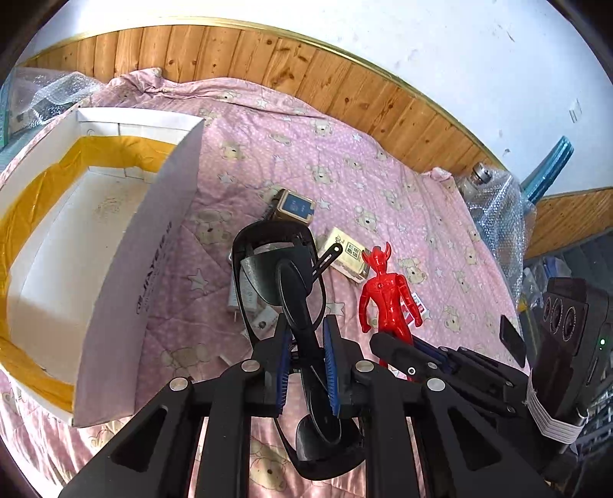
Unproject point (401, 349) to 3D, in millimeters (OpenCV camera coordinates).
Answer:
(61, 58, 135)

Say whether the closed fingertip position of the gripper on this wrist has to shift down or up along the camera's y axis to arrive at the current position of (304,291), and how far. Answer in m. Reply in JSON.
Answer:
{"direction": "up", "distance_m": 0.019}

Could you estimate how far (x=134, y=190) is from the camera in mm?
266

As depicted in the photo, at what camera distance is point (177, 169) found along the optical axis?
0.654 ft

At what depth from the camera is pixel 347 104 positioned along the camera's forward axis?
1.661 ft

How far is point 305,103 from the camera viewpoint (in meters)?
0.501

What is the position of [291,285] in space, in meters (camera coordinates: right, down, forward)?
(-0.007, 0.012, 0.110)

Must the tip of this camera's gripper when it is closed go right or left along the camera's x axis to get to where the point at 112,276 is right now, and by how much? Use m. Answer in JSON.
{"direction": "left", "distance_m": 0.124}

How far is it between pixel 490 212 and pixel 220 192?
2.855 feet

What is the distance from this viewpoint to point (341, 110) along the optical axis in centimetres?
52.1

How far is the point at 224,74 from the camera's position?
1.379 ft

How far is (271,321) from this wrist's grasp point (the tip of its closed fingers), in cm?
13.2

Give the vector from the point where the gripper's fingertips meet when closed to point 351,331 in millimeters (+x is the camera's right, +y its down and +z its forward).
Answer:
(57, 57, 156)

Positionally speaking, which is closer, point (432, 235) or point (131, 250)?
point (131, 250)

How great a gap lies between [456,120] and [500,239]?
44.8cm

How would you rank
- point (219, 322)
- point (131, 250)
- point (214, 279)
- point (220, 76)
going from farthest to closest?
point (220, 76)
point (214, 279)
point (219, 322)
point (131, 250)

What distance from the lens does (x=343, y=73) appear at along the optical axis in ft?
1.416

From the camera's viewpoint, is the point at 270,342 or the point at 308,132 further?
the point at 308,132

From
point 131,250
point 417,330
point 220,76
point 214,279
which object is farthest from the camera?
point 220,76

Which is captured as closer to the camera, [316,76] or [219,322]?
[219,322]

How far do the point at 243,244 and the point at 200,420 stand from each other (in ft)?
0.275

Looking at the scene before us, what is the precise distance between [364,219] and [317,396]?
364 mm

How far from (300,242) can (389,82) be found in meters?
0.578

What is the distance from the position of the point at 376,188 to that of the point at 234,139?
0.323m

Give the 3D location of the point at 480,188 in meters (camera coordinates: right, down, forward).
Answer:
(0.553, -0.228, 0.575)

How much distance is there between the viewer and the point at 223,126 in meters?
0.403

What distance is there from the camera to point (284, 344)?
9.4 cm
